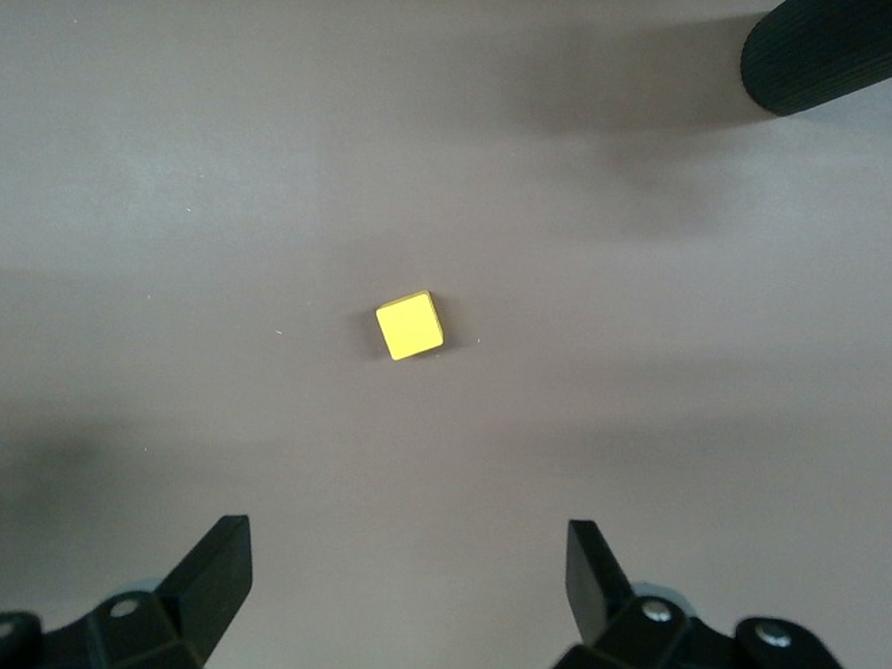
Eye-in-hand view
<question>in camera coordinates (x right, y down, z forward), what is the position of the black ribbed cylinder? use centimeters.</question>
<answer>(27.9, -21.8, 40.9)</answer>
